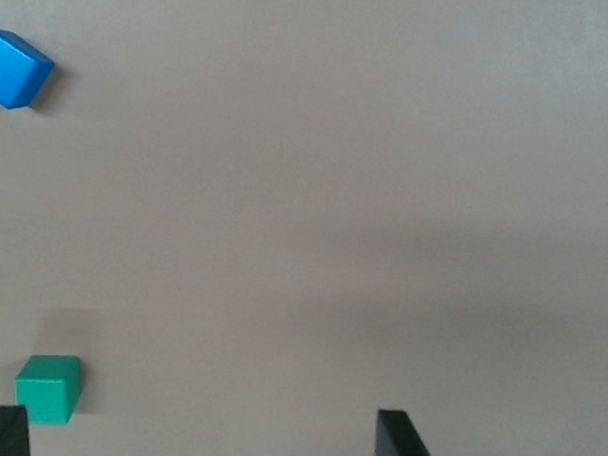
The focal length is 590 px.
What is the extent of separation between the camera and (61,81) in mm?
523

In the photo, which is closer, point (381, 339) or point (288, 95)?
point (288, 95)

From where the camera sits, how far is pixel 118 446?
24.77 inches

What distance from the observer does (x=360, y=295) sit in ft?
2.017

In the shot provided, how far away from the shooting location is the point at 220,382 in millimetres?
623

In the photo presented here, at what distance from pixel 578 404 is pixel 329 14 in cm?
49.7

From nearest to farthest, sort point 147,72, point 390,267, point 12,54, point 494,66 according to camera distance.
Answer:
point 12,54, point 147,72, point 494,66, point 390,267

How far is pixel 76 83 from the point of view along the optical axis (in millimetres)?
525

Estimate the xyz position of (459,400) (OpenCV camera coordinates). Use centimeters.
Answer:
(16.6, 18.6, 66.1)

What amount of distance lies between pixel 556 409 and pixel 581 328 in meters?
0.097

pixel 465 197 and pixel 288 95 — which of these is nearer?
pixel 288 95

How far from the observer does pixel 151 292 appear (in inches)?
23.12

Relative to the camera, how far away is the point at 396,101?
1.858 ft

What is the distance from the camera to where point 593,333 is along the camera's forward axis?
0.657 metres

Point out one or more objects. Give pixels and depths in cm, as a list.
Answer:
- blue cube (8, 69): 46.8 cm
- green cube (49, 388): 55.4 cm

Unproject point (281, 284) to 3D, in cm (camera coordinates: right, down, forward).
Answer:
(-2.4, 5.7, 60.1)

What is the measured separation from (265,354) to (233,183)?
184 mm

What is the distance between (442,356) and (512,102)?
268 millimetres
